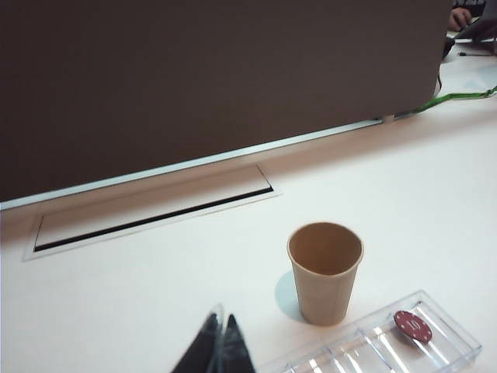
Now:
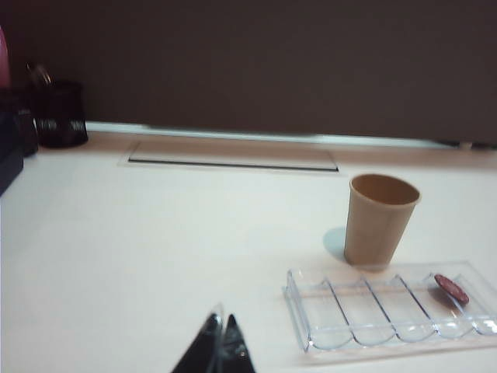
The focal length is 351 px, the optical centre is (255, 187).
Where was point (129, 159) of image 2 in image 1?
[35, 247]
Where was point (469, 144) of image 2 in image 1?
[391, 115]
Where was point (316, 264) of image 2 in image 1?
[274, 338]
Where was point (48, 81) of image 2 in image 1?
out of view
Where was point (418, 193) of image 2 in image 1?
[360, 245]
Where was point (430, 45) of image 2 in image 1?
[332, 30]
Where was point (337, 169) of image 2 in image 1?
[271, 188]
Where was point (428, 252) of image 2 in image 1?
[380, 276]
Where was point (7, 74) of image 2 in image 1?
out of view
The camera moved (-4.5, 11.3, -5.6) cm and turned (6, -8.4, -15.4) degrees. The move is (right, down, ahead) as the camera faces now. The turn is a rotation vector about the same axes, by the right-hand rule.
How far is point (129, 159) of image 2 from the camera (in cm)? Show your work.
Same point in image 1: (35, 247)
Lens distortion: small
Corrected for the turn = (35, 247) rotated by (-6, 8.4, 15.4) degrees = (86, 228)
Disparity in y = 228 - 159 = 69 px
Pixels from centre = 228 - 187 = 41 px
Depth = (focal length * move down - pixels from centre * move ahead) / disparity = (351 * 11.3 - 41 * (-5.6)) / 69 = (3966.3 - (-229.6)) / 69 = 4195.9 / 69 = 60.8 cm
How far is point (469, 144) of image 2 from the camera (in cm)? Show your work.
Same point in image 1: (391, 115)
Lens distortion: small
Corrected for the turn = (391, 115) rotated by (-6, 8.4, 15.4) degrees = (462, 196)
Disparity in y = 196 - 144 = 52 px
Pixels from centre = 196 - 187 = 9 px
Depth = (focal length * move down - pixels from centre * move ahead) / disparity = (351 * 11.3 - 9 * (-5.6)) / 52 = (3966.3 - (-50.4)) / 52 = 4016.7 / 52 = 77.2 cm
